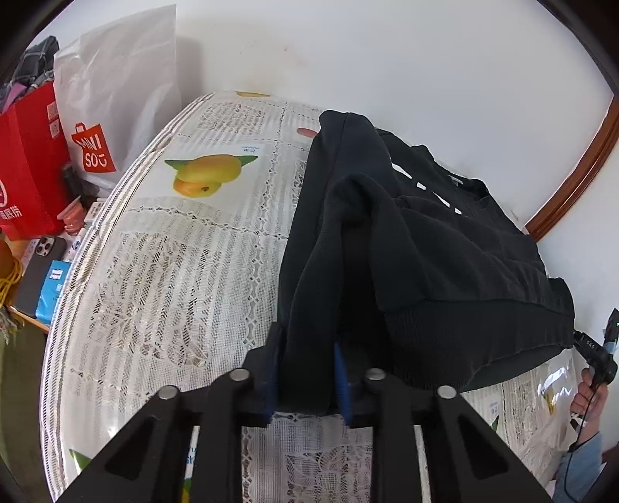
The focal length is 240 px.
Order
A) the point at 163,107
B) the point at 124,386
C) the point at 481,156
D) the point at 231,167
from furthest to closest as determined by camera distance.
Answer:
the point at 481,156, the point at 163,107, the point at 231,167, the point at 124,386

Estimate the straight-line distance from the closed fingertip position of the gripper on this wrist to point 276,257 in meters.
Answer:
0.047

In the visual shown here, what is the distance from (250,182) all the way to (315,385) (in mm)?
153

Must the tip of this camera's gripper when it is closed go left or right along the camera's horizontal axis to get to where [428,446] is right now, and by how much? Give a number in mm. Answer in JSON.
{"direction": "right", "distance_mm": 39}

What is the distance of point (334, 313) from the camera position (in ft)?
0.329

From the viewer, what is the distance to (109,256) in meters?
0.113

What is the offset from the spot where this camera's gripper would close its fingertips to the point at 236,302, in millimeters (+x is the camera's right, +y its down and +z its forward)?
(-37, -16, -6)

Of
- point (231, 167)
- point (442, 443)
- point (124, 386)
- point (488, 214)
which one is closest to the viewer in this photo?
point (442, 443)

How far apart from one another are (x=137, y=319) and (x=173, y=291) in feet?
0.088

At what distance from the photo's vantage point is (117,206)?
0.439 feet

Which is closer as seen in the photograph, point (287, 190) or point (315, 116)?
point (287, 190)

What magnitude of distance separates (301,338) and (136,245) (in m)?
0.116

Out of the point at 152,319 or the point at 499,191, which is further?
the point at 499,191

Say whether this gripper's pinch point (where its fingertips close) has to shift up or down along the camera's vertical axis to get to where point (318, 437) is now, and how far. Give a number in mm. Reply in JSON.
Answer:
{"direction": "down", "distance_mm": 53}

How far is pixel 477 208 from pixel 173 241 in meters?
0.414

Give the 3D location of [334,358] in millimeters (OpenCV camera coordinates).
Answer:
(12, 39, 96)

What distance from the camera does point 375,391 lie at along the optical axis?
0.068 metres

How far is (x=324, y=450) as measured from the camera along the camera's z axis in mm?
96

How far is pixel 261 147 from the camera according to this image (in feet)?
0.690

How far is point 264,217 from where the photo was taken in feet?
0.532

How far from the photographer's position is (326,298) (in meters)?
0.100

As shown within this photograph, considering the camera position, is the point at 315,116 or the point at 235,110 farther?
the point at 315,116

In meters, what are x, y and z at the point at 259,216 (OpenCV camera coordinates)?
(-0.032, -0.035, 0.161)

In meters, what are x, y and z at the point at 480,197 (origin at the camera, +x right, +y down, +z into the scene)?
(0.322, -0.130, 0.342)

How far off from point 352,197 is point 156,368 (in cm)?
13.8

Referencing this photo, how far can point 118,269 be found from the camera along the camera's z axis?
0.112 m

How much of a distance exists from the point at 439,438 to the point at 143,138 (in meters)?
0.418
